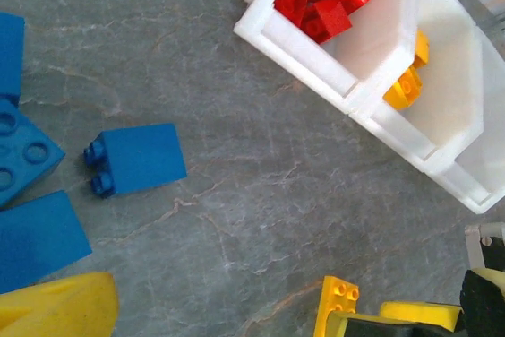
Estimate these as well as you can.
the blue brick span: 2 inches
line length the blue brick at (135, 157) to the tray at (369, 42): 9 inches
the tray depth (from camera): 12 inches
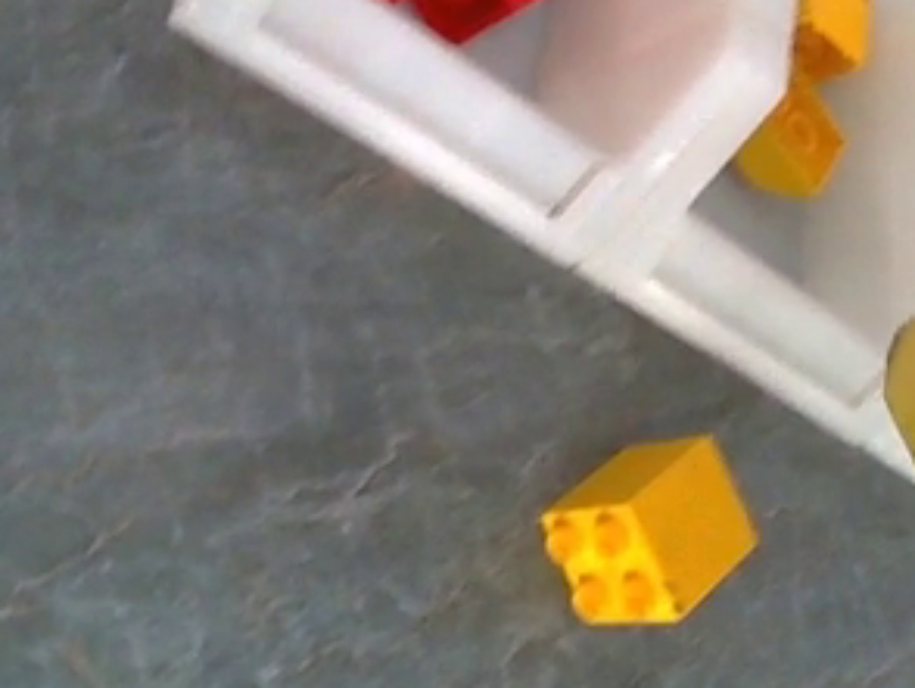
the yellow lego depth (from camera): 12 inches
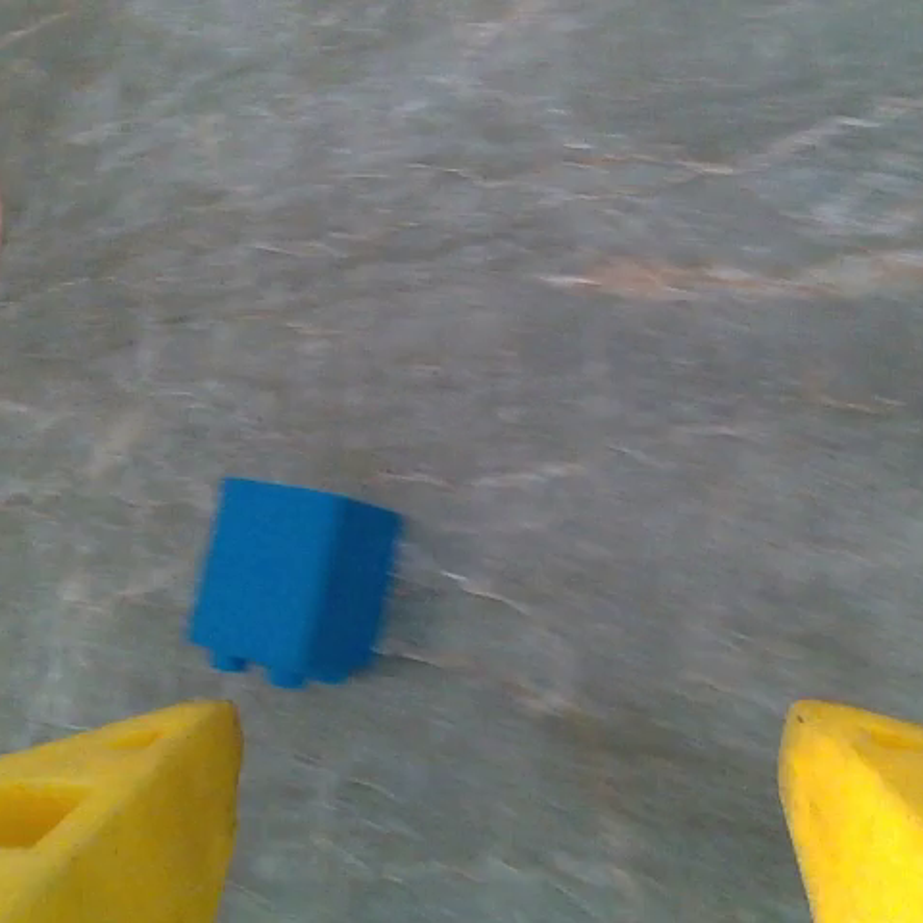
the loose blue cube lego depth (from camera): 6 inches
